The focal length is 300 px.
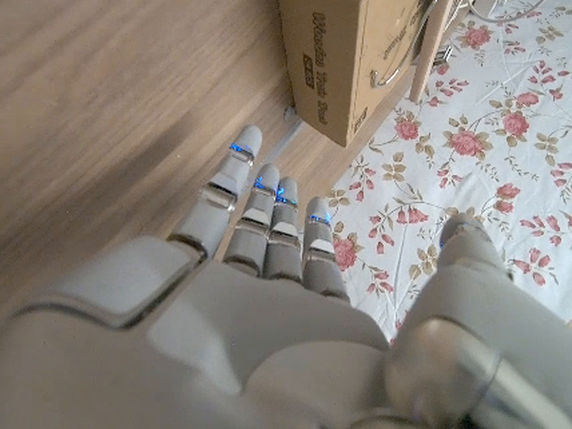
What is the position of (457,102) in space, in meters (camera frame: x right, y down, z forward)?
(0.373, -0.224, 0.620)

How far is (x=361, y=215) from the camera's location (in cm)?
56.9

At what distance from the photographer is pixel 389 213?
22.13 inches

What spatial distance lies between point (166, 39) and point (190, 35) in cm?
1.5

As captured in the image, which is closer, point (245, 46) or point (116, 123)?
point (116, 123)

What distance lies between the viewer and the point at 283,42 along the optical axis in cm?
23.2

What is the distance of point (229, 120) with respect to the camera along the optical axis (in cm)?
23.2

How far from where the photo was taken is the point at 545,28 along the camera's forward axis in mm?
657

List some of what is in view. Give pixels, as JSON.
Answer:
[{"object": "stick", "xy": [449, 4]}]

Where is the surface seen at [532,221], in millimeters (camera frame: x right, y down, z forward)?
(451, 11, 514)

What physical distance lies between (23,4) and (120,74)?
0.135 feet

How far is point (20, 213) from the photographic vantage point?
0.490 feet

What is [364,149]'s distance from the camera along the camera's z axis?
615 millimetres

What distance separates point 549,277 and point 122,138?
0.64 metres

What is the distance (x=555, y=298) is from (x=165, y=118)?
2.052 ft

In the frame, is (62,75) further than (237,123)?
No

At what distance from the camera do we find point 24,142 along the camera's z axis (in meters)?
0.13

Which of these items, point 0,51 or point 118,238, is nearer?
point 0,51
